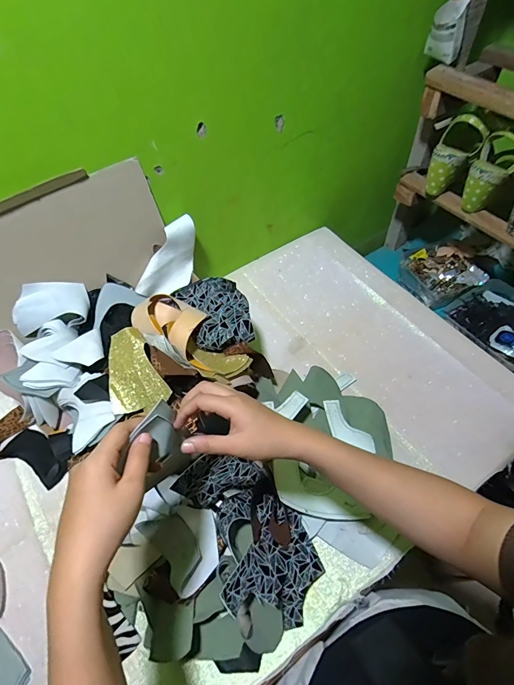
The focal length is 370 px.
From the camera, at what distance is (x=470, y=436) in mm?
583

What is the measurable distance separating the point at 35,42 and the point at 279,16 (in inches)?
12.83

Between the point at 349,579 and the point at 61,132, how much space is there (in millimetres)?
687

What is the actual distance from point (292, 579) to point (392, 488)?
20.8cm

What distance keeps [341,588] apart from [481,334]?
0.568m

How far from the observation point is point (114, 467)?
0.978 feet

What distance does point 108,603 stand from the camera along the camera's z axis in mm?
453

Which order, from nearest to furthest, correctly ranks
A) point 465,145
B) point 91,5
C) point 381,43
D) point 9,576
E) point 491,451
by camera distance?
point 91,5, point 9,576, point 491,451, point 381,43, point 465,145

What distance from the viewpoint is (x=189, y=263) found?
0.665 m

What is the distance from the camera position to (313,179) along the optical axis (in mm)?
798

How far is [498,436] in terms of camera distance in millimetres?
580

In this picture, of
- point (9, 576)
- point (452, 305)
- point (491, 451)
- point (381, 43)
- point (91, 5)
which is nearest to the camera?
point (91, 5)

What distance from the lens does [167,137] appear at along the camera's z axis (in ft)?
1.810

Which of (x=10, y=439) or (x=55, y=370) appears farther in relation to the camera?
(x=10, y=439)

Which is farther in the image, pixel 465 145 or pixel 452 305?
pixel 452 305

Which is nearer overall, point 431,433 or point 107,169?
point 107,169

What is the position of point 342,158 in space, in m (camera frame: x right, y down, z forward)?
(0.187, -0.398, 0.809)

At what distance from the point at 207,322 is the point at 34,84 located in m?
0.343

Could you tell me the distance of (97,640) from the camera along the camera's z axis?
9.55 inches

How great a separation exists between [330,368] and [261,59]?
1.634 ft

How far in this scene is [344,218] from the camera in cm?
94.4

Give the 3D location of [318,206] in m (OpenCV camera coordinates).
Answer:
(0.145, -0.315, 0.867)

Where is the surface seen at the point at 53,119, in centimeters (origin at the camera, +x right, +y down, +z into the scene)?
(-24.7, -27.1, 46.2)
